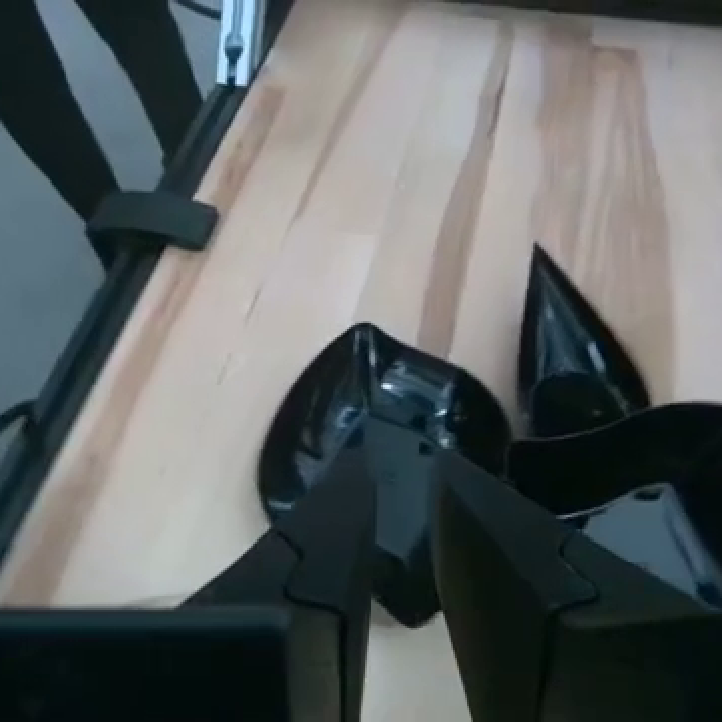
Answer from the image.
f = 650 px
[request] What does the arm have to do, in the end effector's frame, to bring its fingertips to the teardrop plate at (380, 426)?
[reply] right: 0.4 centimetres, then down: 4.9 centimetres, then forward: 11.7 centimetres
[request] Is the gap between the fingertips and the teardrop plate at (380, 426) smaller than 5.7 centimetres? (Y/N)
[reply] N
